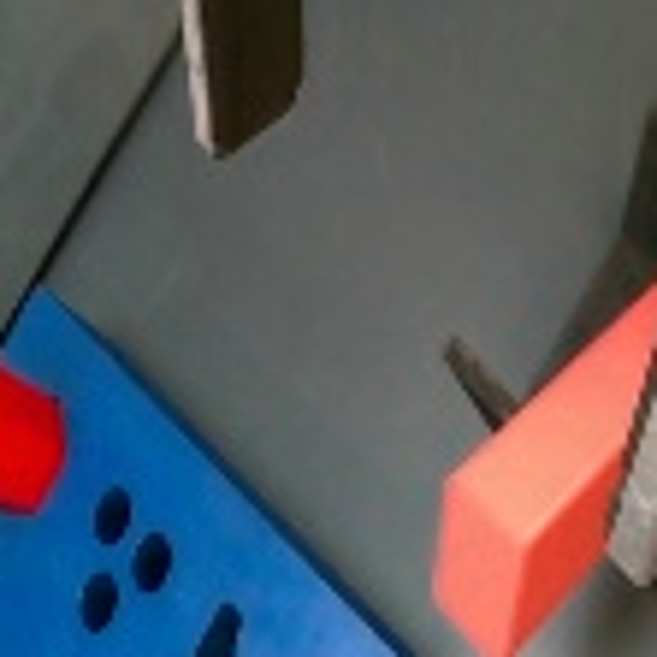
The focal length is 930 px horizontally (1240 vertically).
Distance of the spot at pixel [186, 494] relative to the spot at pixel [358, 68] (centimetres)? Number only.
18.1
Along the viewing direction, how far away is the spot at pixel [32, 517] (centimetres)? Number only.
39.4
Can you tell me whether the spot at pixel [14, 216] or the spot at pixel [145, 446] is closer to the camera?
spot at pixel [145, 446]
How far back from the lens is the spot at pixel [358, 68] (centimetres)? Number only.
45.3
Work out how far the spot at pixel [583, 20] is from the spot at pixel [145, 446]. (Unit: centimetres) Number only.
23.0
